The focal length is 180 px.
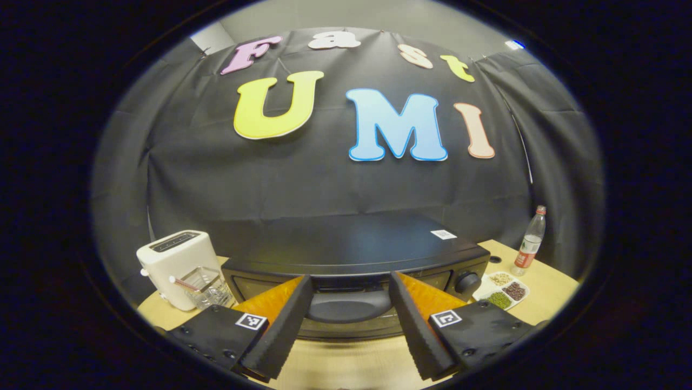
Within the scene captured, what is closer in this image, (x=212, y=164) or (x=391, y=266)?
(x=391, y=266)

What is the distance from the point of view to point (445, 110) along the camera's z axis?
1.840 feet

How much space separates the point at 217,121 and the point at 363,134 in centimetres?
56.6

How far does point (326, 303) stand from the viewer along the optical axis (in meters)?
0.121

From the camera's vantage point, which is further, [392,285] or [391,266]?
[391,266]

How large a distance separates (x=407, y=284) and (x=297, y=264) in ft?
0.404

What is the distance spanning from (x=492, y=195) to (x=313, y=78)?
3.080 feet

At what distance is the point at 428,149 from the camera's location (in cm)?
56.0

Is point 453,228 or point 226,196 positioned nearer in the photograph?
point 226,196

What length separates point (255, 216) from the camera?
0.514m

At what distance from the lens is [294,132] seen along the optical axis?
507 millimetres

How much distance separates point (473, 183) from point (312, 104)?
0.716 meters

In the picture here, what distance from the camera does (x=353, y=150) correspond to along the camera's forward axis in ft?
1.758

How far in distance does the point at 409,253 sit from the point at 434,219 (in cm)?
44.2

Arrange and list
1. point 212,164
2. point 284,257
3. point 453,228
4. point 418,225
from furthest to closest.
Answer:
point 453,228
point 212,164
point 418,225
point 284,257

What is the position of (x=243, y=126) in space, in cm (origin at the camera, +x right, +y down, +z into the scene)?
(-36.3, -29.3, 48.1)

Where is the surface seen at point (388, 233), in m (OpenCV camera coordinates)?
(0.071, 0.064, 0.277)

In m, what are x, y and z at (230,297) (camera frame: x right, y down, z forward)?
(-0.279, 0.267, 0.280)

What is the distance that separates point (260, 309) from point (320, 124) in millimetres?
565

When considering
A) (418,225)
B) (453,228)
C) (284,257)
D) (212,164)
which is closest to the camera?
(284,257)

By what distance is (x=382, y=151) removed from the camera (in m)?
0.547

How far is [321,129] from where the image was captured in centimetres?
51.7

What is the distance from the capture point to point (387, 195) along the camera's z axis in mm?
557
